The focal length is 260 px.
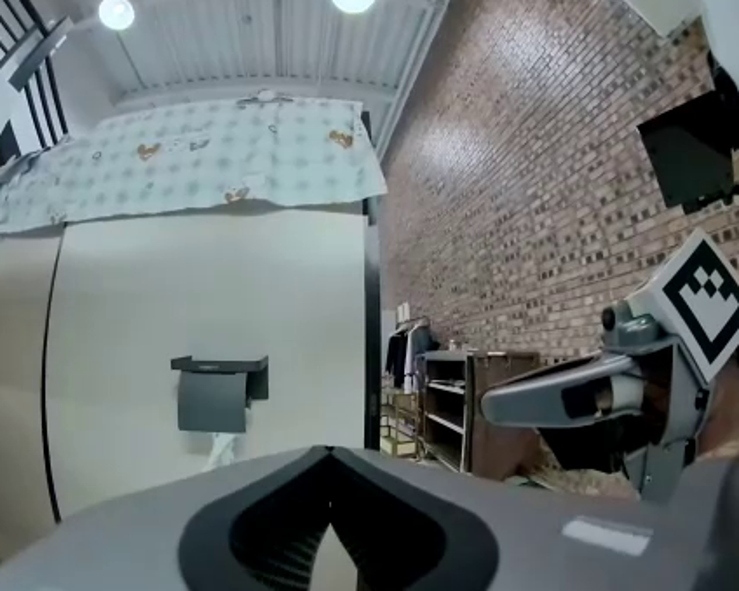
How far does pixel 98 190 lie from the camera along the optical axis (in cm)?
49.8

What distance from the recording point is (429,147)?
3.79 metres

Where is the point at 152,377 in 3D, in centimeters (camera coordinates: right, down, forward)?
(-49.1, 18.4, 45.6)

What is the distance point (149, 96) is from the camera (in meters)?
3.25

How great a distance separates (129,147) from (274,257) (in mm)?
624

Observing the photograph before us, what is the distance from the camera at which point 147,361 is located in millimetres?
461

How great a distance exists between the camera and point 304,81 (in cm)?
432.3

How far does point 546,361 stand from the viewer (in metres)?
1.75

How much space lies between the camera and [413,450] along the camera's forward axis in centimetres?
299.1

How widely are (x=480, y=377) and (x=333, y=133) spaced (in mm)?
1634

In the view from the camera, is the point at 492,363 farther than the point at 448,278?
No

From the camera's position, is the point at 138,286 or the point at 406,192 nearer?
the point at 138,286

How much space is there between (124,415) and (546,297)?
2.37 meters

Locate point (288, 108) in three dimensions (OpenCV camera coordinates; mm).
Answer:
(-227, -580, 694)

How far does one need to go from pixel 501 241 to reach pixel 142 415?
8.943 feet

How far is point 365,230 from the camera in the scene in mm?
655

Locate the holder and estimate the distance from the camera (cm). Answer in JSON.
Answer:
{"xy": [216, 391], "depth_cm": 39.4}
